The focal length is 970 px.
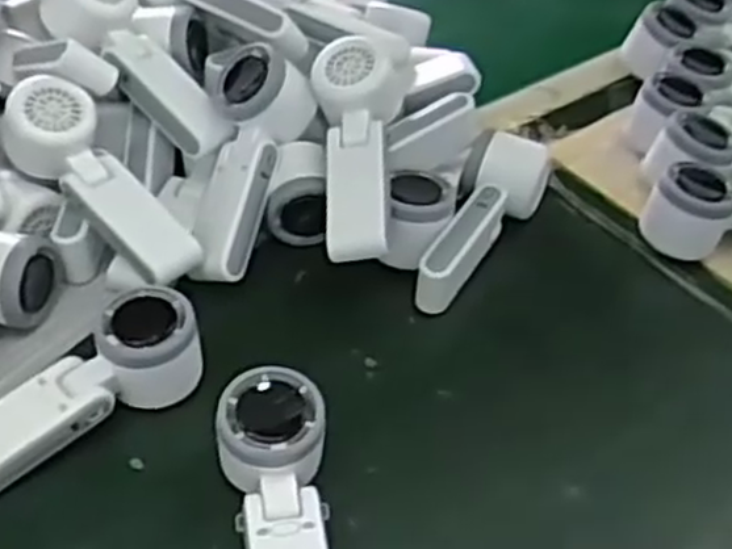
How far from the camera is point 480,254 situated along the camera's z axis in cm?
67.9

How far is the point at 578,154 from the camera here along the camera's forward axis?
0.805m

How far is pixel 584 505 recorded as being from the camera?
0.551 m

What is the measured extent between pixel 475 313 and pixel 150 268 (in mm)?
217

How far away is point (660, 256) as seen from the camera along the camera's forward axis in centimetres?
71.7

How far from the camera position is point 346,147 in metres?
0.656

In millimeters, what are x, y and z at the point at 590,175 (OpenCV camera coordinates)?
(183, -81, 790)

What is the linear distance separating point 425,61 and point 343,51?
86 millimetres

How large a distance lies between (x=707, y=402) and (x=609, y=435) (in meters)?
0.069

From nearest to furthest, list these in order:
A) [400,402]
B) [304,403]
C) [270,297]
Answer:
[304,403]
[400,402]
[270,297]

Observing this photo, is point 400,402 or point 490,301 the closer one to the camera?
point 400,402

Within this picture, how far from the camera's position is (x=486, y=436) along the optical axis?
0.583m

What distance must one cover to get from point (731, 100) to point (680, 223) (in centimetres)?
17.2

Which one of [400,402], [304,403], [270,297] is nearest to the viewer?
[304,403]

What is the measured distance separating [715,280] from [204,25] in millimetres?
429

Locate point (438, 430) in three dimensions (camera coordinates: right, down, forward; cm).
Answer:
(4.4, 9.4, 58.4)

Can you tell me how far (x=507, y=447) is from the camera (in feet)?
1.895

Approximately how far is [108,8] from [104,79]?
0.209ft

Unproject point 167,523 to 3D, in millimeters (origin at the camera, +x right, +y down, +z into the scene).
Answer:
(-108, 136, 531)

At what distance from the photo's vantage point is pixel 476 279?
68.8 cm

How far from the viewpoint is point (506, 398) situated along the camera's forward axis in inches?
23.73

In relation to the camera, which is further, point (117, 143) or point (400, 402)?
point (117, 143)
